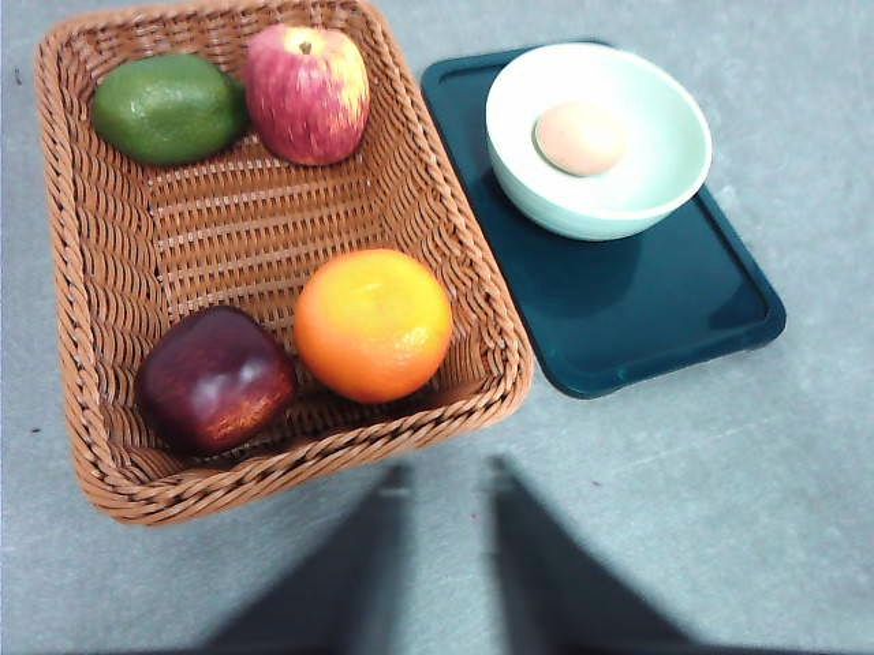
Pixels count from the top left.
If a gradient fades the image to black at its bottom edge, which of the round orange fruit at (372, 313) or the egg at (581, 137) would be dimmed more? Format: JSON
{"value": "the round orange fruit"}
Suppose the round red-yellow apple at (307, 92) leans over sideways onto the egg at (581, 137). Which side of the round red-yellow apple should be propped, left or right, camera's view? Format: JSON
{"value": "right"}
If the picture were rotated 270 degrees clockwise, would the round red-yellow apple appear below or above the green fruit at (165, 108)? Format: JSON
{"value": "above"}
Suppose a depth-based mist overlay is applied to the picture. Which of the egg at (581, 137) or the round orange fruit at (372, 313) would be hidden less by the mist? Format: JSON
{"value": "the round orange fruit"}
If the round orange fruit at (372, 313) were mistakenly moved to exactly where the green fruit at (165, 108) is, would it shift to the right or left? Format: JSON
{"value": "left"}
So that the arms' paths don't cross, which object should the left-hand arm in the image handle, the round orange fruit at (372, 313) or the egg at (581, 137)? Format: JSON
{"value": "the round orange fruit"}
